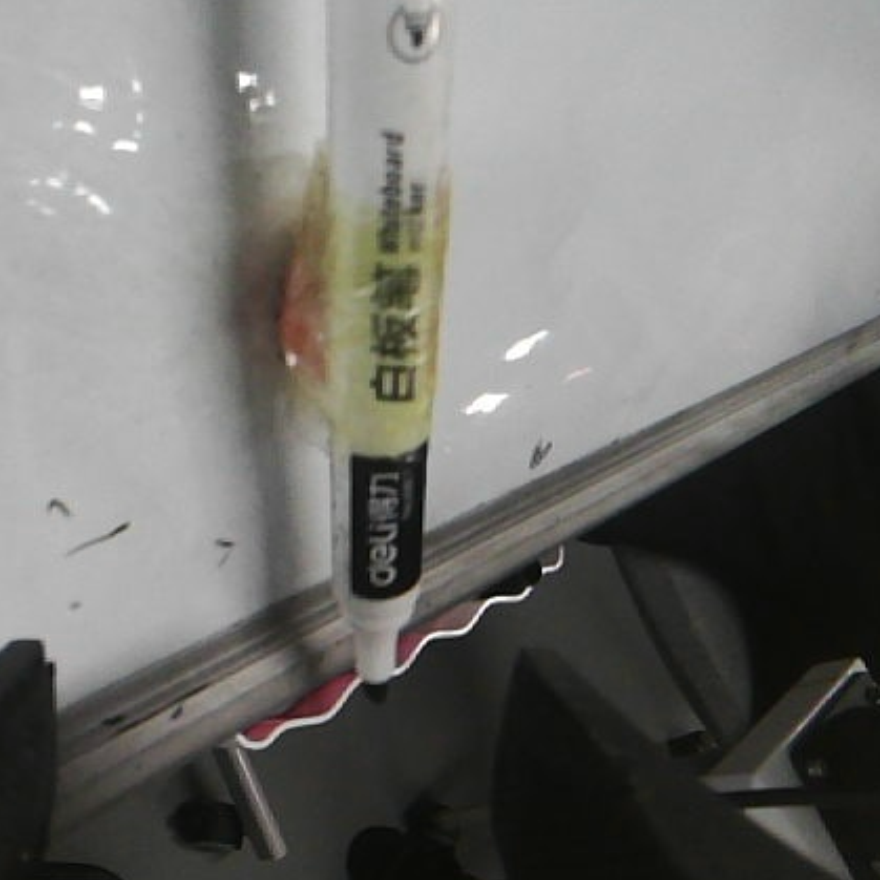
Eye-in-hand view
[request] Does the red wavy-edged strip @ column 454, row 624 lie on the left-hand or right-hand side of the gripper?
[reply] right
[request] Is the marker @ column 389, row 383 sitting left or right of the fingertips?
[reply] right
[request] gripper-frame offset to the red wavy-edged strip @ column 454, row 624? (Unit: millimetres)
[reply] 40 mm right, 54 mm down and 108 mm forward
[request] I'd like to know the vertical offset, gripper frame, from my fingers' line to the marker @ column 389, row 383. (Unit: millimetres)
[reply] 18 mm up
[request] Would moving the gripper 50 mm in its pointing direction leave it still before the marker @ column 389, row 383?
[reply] yes
